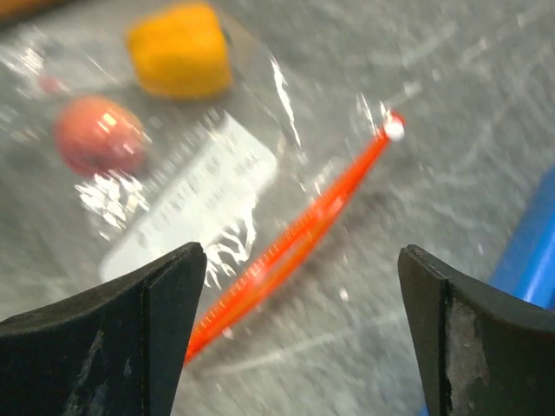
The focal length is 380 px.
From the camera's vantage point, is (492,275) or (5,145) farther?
(5,145)

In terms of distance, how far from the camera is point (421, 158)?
0.35 m

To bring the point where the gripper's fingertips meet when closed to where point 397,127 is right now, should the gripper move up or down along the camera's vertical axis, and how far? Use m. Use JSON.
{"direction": "up", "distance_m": 0.081}

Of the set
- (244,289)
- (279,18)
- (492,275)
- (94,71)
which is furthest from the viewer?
(279,18)

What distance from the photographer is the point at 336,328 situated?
29.1cm

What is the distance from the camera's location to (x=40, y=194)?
32.9 centimetres

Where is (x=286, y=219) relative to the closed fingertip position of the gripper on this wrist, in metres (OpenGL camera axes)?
(-0.001, 0.008, -0.175)

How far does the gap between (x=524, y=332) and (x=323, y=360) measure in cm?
24.3

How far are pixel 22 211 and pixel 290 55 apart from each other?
28.2cm

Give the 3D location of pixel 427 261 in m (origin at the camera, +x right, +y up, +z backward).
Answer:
(0.048, -0.017, -0.116)

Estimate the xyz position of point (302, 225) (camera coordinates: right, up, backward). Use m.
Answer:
(0.016, -0.011, -0.241)

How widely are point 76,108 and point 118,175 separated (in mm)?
62

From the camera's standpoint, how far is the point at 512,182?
342 mm

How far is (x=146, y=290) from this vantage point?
0.10 m

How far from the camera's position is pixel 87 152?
290 mm

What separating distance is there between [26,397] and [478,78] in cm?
45.0

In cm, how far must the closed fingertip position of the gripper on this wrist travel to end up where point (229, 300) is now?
10.1

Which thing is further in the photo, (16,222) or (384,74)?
(384,74)

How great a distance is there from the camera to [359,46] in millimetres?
400

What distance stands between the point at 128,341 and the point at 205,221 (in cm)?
15.2

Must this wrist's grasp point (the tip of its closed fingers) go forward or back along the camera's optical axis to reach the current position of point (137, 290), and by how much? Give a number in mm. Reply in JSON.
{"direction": "back", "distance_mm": 48}

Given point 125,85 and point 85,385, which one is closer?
point 85,385

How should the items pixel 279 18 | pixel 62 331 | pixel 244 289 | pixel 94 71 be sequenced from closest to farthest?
pixel 62 331 → pixel 244 289 → pixel 94 71 → pixel 279 18

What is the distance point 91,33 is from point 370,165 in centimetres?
31.7

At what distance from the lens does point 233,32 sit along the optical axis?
1.320 ft

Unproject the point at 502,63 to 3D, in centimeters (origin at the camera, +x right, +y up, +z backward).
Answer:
(25.4, 16.4, -39.9)

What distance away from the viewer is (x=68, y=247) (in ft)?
1.03
